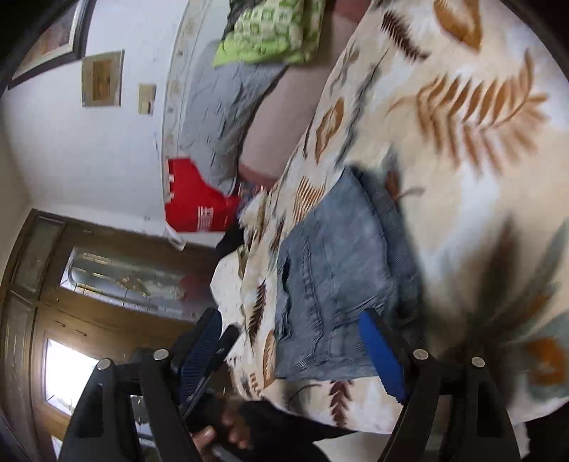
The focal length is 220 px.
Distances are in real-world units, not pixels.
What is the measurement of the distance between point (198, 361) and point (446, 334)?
0.157 metres

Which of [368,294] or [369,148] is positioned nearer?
[368,294]

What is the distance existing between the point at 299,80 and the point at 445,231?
57.9 cm

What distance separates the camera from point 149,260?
1.307 metres

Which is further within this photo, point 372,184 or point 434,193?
point 372,184

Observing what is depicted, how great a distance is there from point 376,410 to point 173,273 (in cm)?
146.7

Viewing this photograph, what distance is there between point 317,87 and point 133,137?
0.980m

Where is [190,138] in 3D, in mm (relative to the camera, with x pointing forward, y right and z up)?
(766, -410, 469)

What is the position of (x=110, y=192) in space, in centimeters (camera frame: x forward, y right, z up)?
(108.7, -121.4, 39.1)

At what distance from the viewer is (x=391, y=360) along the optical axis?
0.071 m

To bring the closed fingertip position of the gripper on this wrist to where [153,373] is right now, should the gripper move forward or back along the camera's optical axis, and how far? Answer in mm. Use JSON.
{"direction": "back", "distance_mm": 73}

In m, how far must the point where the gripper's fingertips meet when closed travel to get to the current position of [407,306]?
0.099

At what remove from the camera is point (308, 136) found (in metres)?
0.507

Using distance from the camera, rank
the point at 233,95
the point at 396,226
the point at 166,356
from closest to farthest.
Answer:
the point at 166,356
the point at 396,226
the point at 233,95

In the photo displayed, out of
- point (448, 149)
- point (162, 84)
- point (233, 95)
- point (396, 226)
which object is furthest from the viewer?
point (162, 84)

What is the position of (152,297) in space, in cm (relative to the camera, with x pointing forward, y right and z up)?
(120.4, -88.0, -30.9)

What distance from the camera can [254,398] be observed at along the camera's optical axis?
515 millimetres

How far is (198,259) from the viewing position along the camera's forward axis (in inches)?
57.60

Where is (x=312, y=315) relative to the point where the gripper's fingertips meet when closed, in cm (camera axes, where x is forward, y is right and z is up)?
(10.3, 2.6, -3.6)

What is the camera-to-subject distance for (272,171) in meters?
0.764

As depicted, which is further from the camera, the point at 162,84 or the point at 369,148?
the point at 162,84

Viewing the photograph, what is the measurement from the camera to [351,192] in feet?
0.695

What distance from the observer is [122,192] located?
3.652ft

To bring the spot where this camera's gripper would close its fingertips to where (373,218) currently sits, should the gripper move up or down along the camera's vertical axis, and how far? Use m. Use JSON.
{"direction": "up", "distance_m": 0.065}

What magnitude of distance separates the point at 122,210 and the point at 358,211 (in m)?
1.657

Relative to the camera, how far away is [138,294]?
1.169 metres

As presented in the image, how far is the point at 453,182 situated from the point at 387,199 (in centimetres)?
7.5
